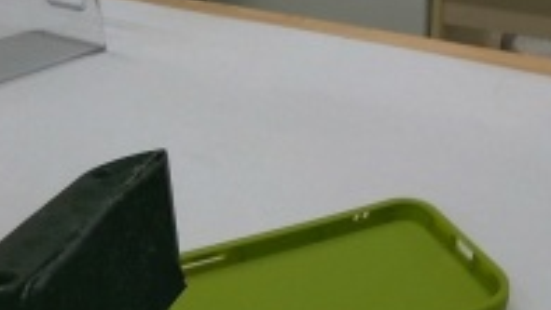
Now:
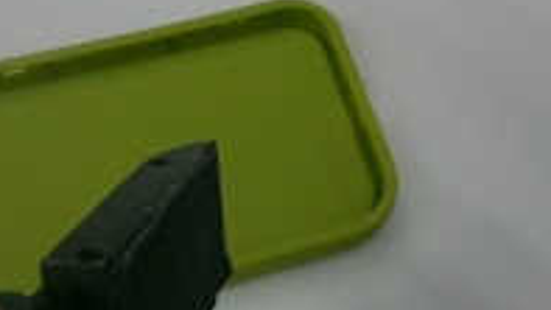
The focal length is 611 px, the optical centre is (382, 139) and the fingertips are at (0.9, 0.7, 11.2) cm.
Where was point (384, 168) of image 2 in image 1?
[496, 274]
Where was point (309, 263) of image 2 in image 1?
out of view
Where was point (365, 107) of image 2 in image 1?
[468, 247]
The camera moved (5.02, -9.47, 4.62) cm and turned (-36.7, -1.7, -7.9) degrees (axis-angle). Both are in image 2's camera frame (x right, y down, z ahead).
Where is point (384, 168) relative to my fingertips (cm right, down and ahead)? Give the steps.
In image 1: (496, 274)
Lens distortion: small
Corrected for the turn = (496, 274) rotated by (36.7, 1.7, 7.9) degrees = (531, -117)
Shift in y = -117 − 168 = -285 px
Pixels from centre = -117 − 139 = -256 px
Depth = (focal length × move down − pixels from centre × move ahead) ÷ shift = (611 × (-9.47) − (-256) × 4.62) ÷ (-285) = (-5786.17 − (-1182.72)) ÷ (-285) = -4603.45 ÷ (-285) = 16.2 cm
Right of the camera = (x − centre x) × depth ÷ focal length = (384 − 382) × 16.2 ÷ 611 = 0.1 cm
Down from the camera = (y − centre y) × depth ÷ focal length = (168 − 139) × 16.2 ÷ 611 = 0.8 cm
From the fingertips = (right, down, depth) − fingertips = (0.1, 0.8, 16.2) − (0.9, 0.7, 11.2) = (-0.8, 0.1, 5.0) cm
Between the fingers? no
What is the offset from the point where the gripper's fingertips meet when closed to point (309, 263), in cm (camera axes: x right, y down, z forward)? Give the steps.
In image 1: out of view, so can't triangulate
Depth by eye ≈ 16.0 cm
Right of the camera = (x − centre x) × depth ÷ focal length = (309 − 382) × 16.0 ÷ 611 = -1.9 cm
Down from the camera = (y − centre y) × depth ÷ focal length = (263 − 139) × 16.0 ÷ 611 = 3.2 cm
From the fingertips = (right, down, depth) − fingertips = (-1.9, 3.2, 16.0) − (0.9, 0.7, 11.2) = (-2.8, 2.5, 4.8) cm
Between the fingers? no
